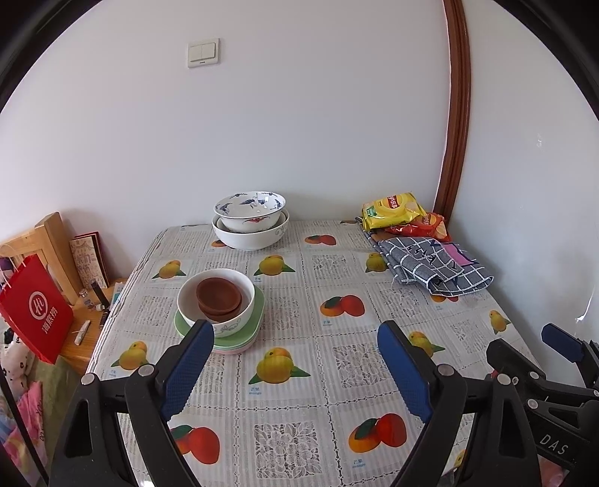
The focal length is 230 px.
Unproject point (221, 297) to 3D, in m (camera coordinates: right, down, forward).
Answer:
(-0.119, 0.058, 0.353)

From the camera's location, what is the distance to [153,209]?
0.622 meters

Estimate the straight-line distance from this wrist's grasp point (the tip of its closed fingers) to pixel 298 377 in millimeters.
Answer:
219

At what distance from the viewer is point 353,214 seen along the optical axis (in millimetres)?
733

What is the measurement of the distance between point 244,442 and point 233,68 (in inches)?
30.78

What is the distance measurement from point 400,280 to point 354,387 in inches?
10.44

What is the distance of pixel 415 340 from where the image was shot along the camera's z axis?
35.0 cm

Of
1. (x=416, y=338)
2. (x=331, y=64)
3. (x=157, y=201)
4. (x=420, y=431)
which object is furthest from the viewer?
(x=157, y=201)

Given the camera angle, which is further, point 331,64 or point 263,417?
point 331,64

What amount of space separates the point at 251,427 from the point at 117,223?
75.8 cm

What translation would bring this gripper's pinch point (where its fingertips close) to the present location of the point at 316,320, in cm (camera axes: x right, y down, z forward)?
(3.6, 6.9, 26.4)

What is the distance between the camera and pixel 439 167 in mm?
671

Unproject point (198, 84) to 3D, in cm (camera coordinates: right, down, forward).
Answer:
(-26.6, -48.1, 44.7)

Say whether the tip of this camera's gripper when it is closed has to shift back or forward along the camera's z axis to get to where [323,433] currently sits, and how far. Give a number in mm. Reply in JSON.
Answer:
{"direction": "forward", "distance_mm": 101}

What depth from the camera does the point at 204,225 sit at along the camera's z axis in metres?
0.667

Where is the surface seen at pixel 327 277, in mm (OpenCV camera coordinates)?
(66, 34, 488)

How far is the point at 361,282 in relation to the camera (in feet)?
1.558

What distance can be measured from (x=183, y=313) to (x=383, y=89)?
0.756m

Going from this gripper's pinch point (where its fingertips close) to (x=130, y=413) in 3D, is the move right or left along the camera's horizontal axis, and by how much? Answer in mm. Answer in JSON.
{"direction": "left", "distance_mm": 54}

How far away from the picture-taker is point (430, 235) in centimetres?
57.8

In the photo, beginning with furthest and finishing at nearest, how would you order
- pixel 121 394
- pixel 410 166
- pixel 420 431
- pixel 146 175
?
1. pixel 410 166
2. pixel 146 175
3. pixel 420 431
4. pixel 121 394

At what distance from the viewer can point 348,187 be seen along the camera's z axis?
0.680 m

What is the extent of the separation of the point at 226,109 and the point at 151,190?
33.3 cm

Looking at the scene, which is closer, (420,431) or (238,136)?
(420,431)

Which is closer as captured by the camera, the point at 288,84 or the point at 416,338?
the point at 416,338

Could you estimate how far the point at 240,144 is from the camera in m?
0.569

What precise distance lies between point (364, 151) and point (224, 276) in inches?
21.42
